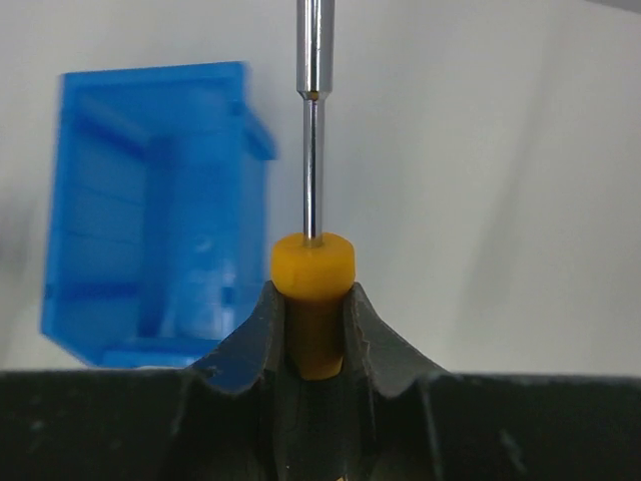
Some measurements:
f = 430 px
Q: For my depth test, please say which of the screwdriver at (312, 270) and the spot at pixel (525, 200) is the farther object.
A: the spot at pixel (525, 200)
Q: What's the 3D distance the screwdriver at (312, 270) to the bin at (150, 210)?
A: 35.5 centimetres
Q: Give me the range from the camera to the bin at (150, 210).
A: 43.0 centimetres
Q: Which object has the greater depth, the spot at pixel (407, 77) or the spot at pixel (120, 395)?
A: the spot at pixel (407, 77)
Q: How far does the spot at pixel (481, 104) lie from the point of view of this shot?
A: 40.5 centimetres
Q: Quick one: depth of the spot at pixel (471, 117)?
A: 40.5 centimetres
Q: At what distance from the camera does the spot at pixel (179, 188) appear?
A: 43.0 centimetres
